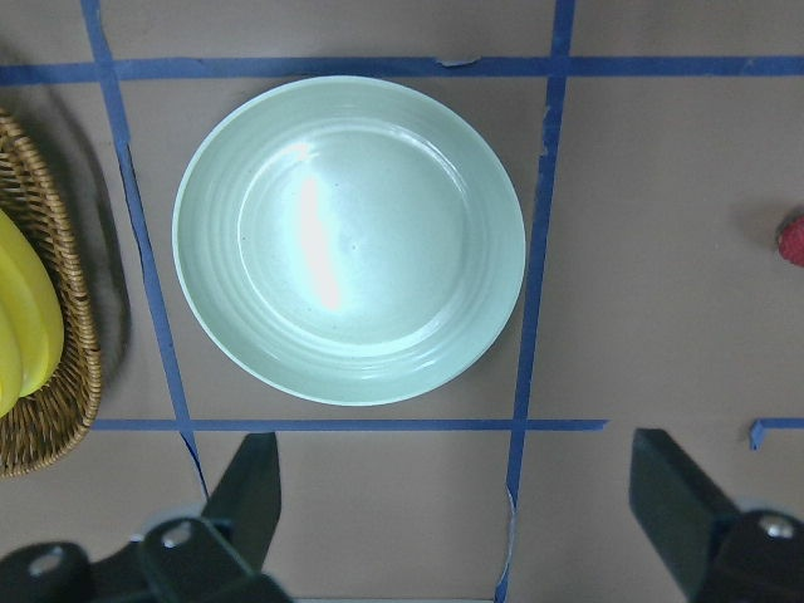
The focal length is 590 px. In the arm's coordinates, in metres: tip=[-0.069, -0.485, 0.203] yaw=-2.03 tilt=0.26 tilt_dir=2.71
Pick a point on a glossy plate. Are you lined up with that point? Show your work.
Glossy plate: at (349, 233)
Going straight down, the gripper lands at: (435, 213)
Gap right in the picture ~ -0.049 m
Gap up in the picture ~ -0.011 m
Picture right, in the arm's axes = (cos(yaw), sin(yaw)) = (cos(-2.03), sin(-2.03)) = (-0.443, -0.896)
Picture up, in the arm's axes = (-sin(yaw), cos(yaw)) = (0.896, -0.443)
Move = gap right * picture right + gap up * picture up = -0.049 * (-0.443, -0.896) + (-0.011) * (0.896, -0.443) = (0.012, 0.049) m
New position = tip + move = (-0.069, -0.485) + (0.012, 0.049) = (-0.057, -0.436) m
Length of the move = sqrt(0.012**2 + 0.049**2) = 0.050 m
Lined up (within 0.02 m)? 0.050 >= 0.02, so no
